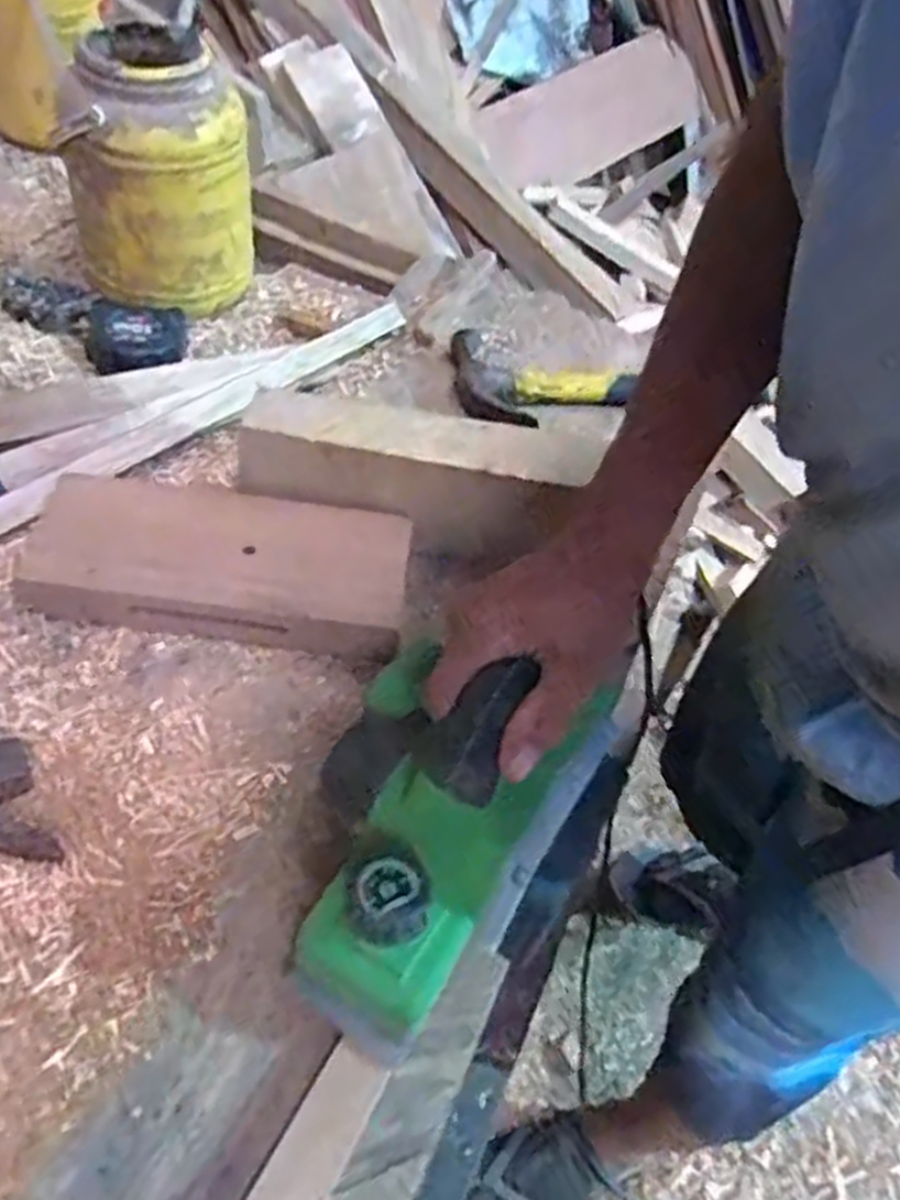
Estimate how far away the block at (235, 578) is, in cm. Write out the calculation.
Edge pixels: (27, 536), (404, 591)
True span ≈ 27.2 cm
Apparent span = sqrt((404 - 27)^2 + (591 - 536)^2) = 381 px
Focal length ≈ 870 px
Distance = focal length * true span / apparent span = 870 * 27.2 / 381 = 62.1 cm
